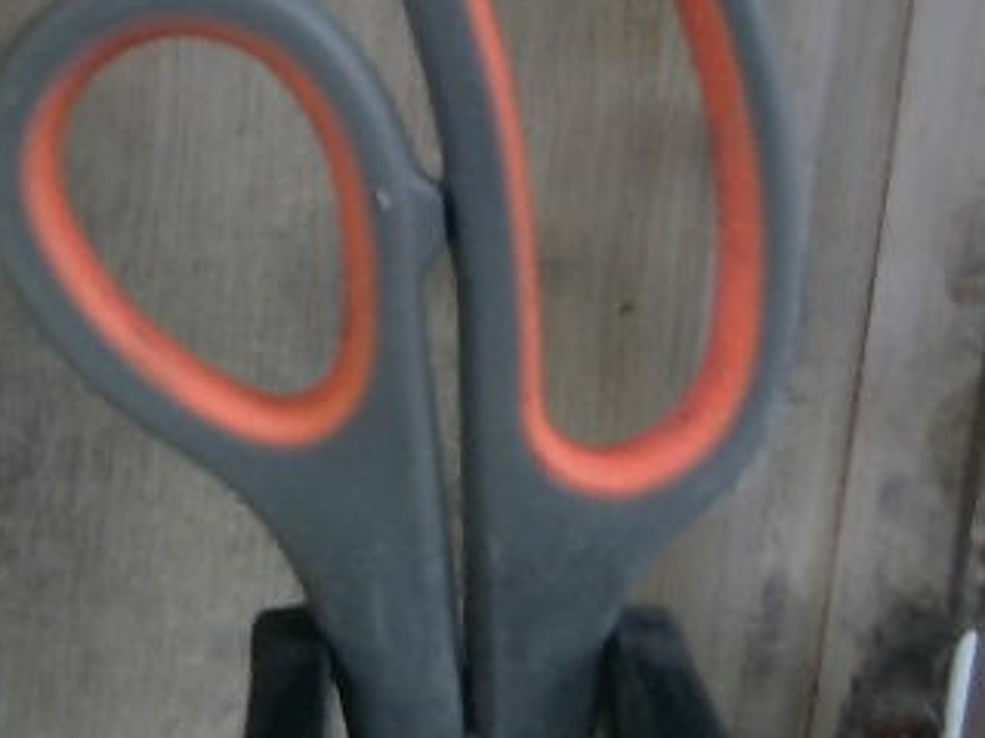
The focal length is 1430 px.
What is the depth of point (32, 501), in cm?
21.2
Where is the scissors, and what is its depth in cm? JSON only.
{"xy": [464, 705], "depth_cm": 14.8}
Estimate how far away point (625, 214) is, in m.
0.214
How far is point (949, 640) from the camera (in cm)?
16.6
